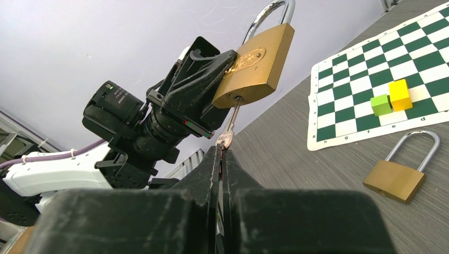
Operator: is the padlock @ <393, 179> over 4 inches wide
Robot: No
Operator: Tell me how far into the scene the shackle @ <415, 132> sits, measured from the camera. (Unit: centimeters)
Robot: Estimated at 33.5 centimeters.
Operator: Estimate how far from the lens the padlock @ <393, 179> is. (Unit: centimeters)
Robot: The padlock @ <393, 179> sits about 30.0 centimeters away.
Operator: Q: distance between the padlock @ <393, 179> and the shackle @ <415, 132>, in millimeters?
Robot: Just about 92 millimeters.
